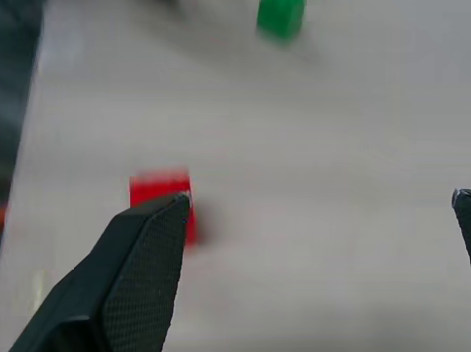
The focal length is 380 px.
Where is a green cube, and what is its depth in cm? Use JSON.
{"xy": [282, 6], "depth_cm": 32.4}
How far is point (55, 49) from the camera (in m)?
0.283
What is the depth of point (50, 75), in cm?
26.9
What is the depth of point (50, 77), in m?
0.268
